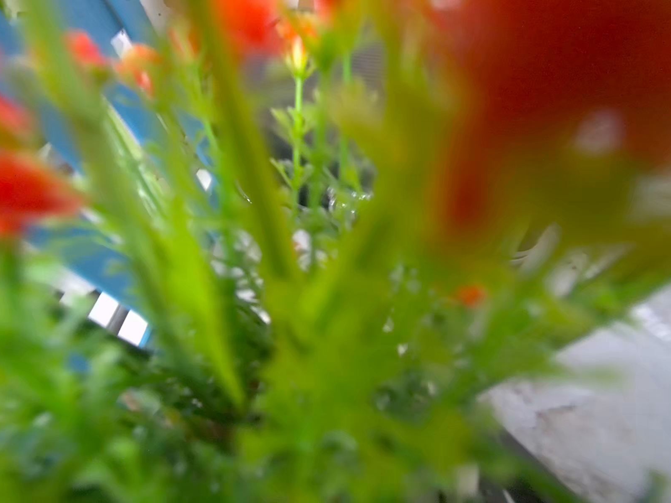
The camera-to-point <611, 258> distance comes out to 50 mm.
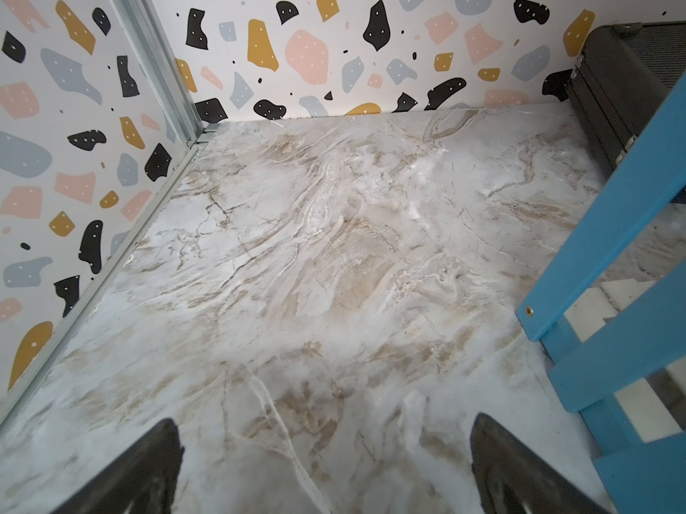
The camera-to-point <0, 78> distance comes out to 227 mm.
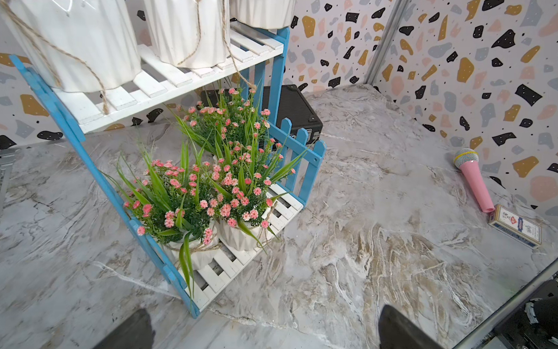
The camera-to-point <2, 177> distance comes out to 426 mm.
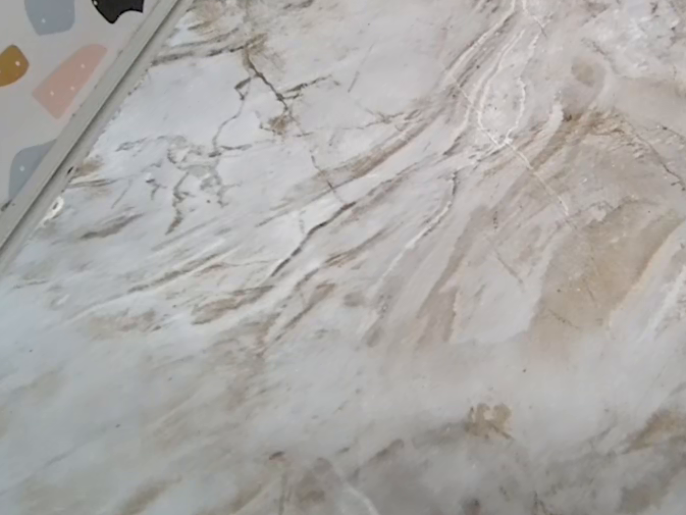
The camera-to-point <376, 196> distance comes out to 250 mm.
